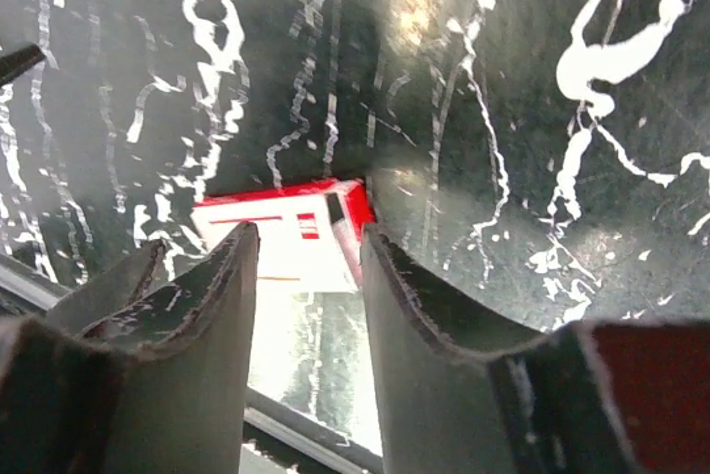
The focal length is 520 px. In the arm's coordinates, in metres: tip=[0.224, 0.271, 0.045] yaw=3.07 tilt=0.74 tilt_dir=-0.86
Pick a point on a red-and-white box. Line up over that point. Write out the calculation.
Red-and-white box: pixel (310, 223)
Spot straight below the gripper: (364, 198)
Offset right in the picture ≈ -0.017 m
Offset up in the picture ≈ -0.010 m
Picture right, in the arm's axes = (cos(yaw), sin(yaw)) = (cos(3.07), sin(3.07)) = (-0.997, 0.072)
Picture up, in the arm's axes = (-sin(yaw), cos(yaw)) = (-0.072, -0.997)
Move = offset right × picture right + offset up × picture up = -0.017 × (-0.997, 0.072) + (-0.010) × (-0.072, -0.997) = (0.018, 0.009) m
Target = tip + move = (0.224, 0.271) + (0.018, 0.009) = (0.242, 0.280) m
Distance to move = √(0.018² + 0.009²) = 0.02012 m
Already lined up (within 0.02 m)? 0.02012 ≥ 0.02, so no
